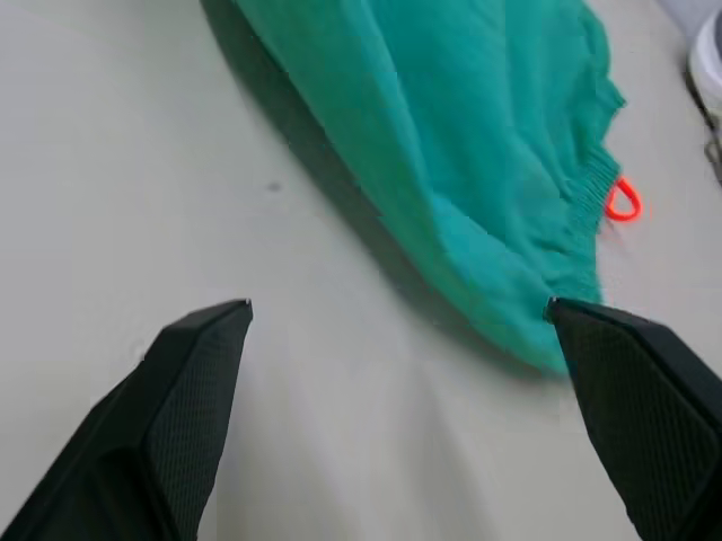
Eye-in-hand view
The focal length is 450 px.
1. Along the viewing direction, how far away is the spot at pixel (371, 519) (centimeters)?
13.7
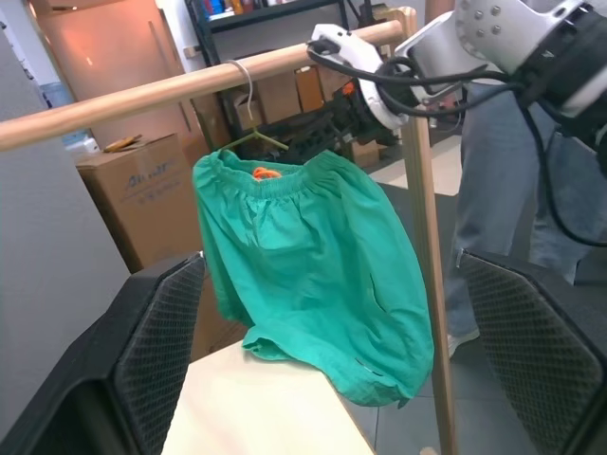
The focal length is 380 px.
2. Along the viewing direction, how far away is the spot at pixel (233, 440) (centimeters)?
35.9
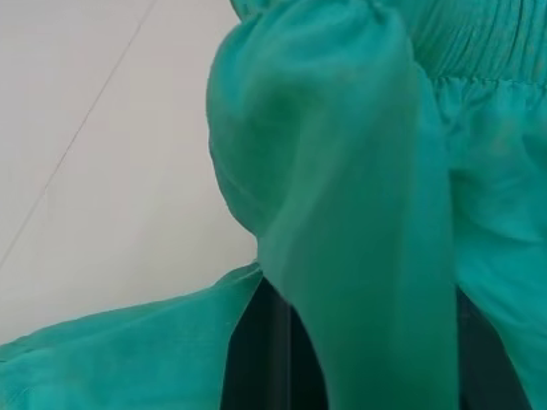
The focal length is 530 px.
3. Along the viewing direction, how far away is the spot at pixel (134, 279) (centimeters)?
24.3
